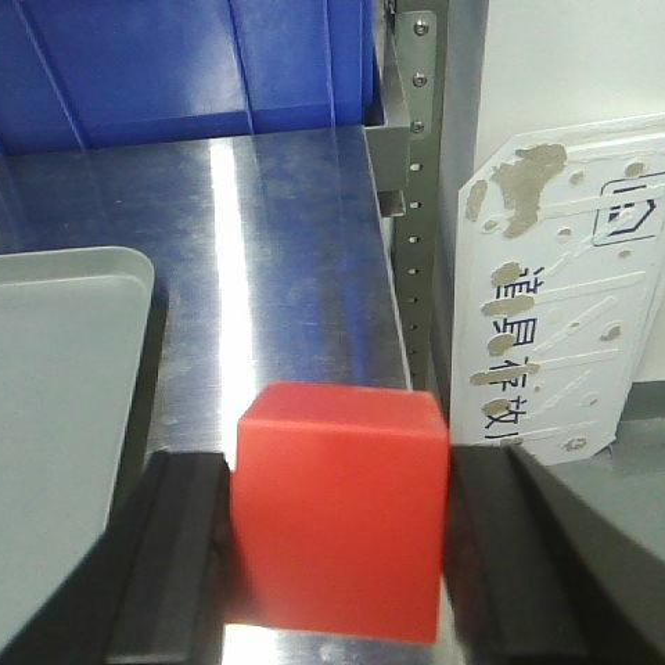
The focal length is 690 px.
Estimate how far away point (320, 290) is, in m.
0.396
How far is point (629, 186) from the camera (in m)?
0.835
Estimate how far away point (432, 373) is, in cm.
110.7
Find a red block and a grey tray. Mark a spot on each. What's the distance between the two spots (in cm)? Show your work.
Red block: at (340, 478), depth ~ 9.8 cm
Grey tray: at (17, 347), depth ~ 37.3 cm
Difference in the image plane ~ 17.2 cm
Depth difference = 37.3 - 9.8 = 27.5 cm
Straight-line distance = sqrt(difference in the image plane**2 + depth difference**2) = sqrt(17.2**2 + 27.5**2) = 32.4 cm
